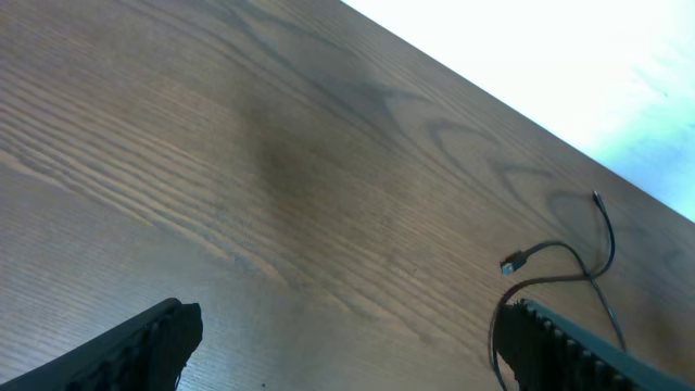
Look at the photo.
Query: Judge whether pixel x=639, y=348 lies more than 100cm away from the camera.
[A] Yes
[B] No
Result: [B] No
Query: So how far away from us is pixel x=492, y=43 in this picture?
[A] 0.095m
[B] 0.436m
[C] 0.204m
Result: [B] 0.436m
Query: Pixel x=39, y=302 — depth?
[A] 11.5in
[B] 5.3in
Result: [A] 11.5in
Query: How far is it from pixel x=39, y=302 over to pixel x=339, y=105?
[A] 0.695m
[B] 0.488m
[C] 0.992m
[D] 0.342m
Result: [D] 0.342m
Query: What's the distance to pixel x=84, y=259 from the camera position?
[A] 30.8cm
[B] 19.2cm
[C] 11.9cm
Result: [A] 30.8cm
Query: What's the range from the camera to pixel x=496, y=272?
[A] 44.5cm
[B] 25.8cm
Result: [A] 44.5cm
